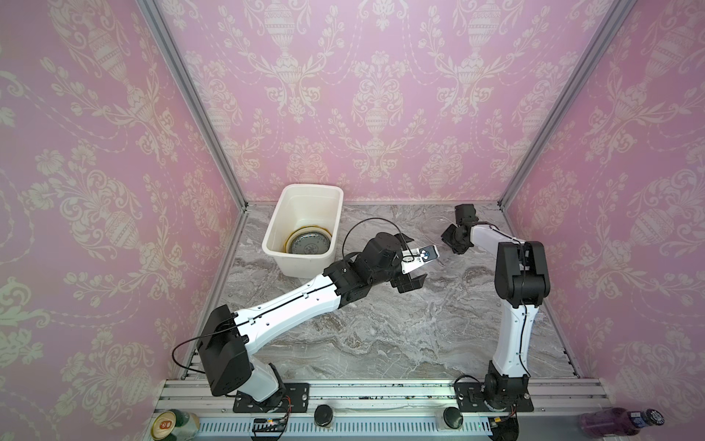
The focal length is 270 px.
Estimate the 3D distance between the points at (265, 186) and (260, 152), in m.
0.174
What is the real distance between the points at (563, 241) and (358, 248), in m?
0.715
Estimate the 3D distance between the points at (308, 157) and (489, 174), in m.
0.759
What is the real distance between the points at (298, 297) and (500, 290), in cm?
44.8
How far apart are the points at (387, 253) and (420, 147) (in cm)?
65.1
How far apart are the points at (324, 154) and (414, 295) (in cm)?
62.9
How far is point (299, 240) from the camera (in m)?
1.022
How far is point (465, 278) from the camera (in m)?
0.997
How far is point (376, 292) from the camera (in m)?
0.963
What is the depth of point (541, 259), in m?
0.594
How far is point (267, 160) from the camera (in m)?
1.101
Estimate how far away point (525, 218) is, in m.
1.140
